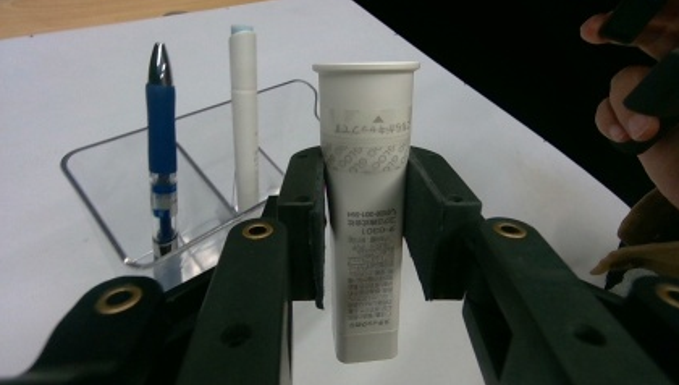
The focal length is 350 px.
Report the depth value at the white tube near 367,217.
The depth is 99 millimeters.
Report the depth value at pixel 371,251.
The depth is 102 millimeters.
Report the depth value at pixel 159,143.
The depth is 149 millimeters.
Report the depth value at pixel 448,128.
The depth is 393 millimeters.
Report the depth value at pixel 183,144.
The depth is 174 millimeters.
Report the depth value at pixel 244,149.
The depth is 185 millimeters.
